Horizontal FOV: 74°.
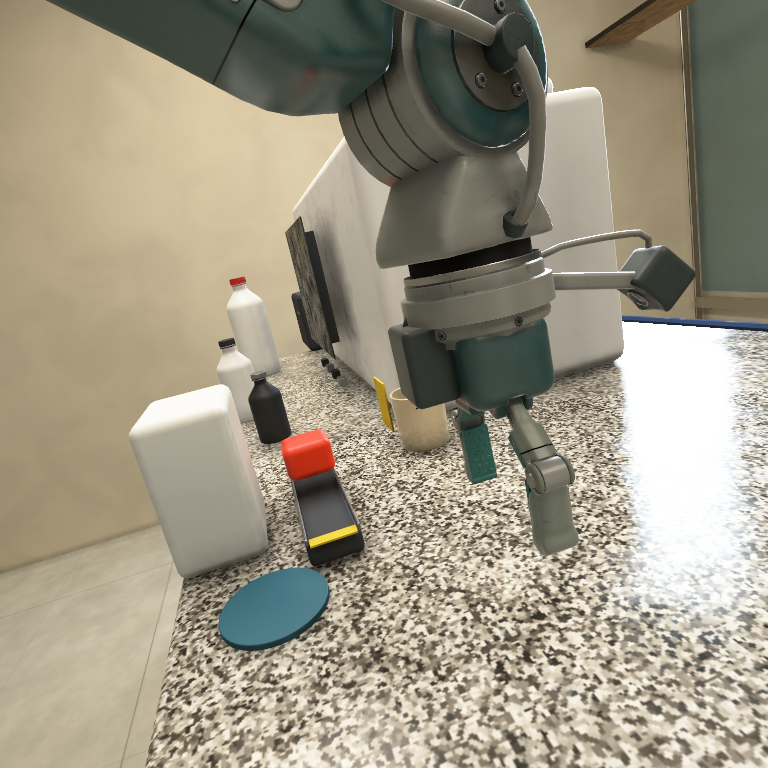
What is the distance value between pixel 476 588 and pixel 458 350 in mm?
303

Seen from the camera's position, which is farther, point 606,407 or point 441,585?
point 606,407

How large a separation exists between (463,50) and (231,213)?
2567 mm

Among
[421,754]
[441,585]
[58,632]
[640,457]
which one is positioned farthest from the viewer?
[58,632]

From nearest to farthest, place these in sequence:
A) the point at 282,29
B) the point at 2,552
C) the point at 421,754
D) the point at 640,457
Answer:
the point at 282,29, the point at 421,754, the point at 640,457, the point at 2,552

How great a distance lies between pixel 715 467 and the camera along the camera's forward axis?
0.549 m

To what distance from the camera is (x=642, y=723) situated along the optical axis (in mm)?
303

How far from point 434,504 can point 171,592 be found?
189.5 cm

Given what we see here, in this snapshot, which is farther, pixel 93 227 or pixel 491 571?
pixel 93 227

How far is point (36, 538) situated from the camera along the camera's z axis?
2582 mm

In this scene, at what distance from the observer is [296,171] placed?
255.1 centimetres

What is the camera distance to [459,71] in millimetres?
177

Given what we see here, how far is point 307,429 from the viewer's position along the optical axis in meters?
0.970

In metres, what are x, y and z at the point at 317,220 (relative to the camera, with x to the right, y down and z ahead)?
(-0.157, -0.386, 1.203)

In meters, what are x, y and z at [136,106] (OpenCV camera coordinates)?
(-1.127, -1.263, 2.321)

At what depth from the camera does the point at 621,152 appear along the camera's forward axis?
298.6cm

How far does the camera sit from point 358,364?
46.92 inches

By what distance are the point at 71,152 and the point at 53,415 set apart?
1.228 m

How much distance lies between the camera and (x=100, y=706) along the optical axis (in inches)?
61.95

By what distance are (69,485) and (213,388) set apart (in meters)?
2.448

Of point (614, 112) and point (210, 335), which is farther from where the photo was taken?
point (614, 112)

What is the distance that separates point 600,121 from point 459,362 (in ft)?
2.724

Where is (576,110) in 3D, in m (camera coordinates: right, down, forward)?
(0.315, -0.447, 0.834)
